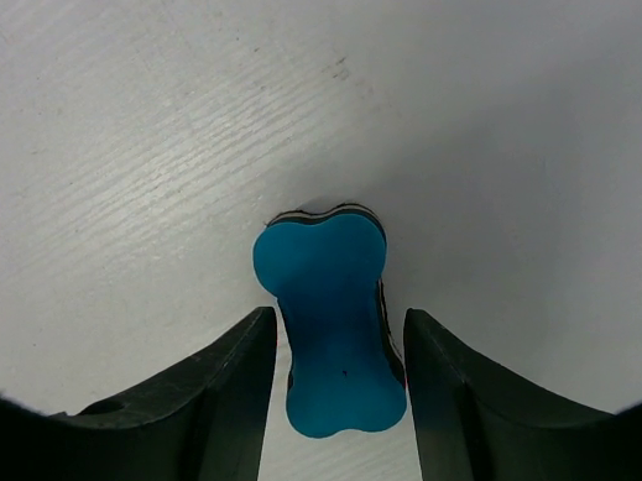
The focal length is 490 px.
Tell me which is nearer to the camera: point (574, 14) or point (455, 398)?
point (455, 398)

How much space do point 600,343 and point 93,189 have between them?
0.578 ft

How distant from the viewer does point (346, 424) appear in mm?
142

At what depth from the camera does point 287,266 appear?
0.431 feet

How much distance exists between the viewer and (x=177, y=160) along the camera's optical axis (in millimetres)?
154

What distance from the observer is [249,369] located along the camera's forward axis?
11.0 centimetres

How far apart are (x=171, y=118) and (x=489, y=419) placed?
127mm

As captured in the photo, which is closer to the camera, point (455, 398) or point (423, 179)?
point (455, 398)

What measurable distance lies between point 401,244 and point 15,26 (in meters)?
0.133

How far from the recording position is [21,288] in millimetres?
169

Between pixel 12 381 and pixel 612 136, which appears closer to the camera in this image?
pixel 612 136

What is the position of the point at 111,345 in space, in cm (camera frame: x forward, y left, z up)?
(17.3, 7.4, -3.7)

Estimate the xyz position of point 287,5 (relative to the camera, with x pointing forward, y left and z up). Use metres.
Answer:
(0.140, 0.009, 0.067)

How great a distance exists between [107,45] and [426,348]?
126 millimetres

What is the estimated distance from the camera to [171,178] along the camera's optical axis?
0.156 meters

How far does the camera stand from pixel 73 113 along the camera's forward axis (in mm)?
153

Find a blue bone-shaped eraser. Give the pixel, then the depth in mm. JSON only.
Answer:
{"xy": [328, 327], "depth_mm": 134}

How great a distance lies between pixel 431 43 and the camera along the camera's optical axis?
140 mm
